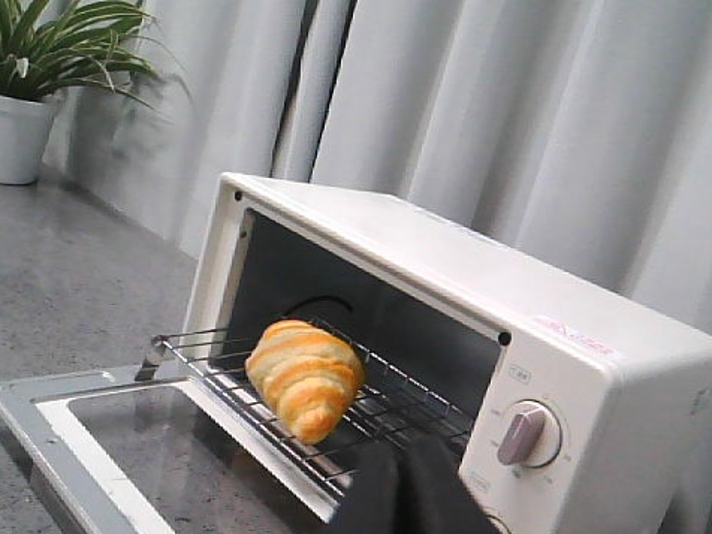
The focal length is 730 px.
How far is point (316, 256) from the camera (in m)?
0.663
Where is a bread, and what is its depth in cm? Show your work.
Pixel: (308, 376)
Endpoints: (255, 346), (348, 408)
Span in pixels = sqrt((348 - 255)**2 + (408 - 346)**2) = 112 px
Physical span ~ 8.2 cm
Depth = focal length * physical span / span in pixels = 730 * 8.2 / 112 = 53.4 cm
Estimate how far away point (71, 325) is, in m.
0.709
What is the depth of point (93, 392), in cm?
53.6
